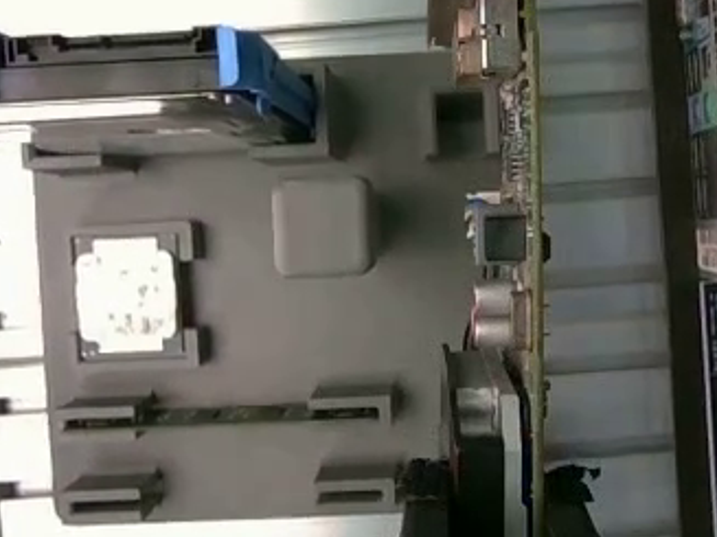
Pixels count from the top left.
Edge to edge, the white processor chip spans 4.4 cm.
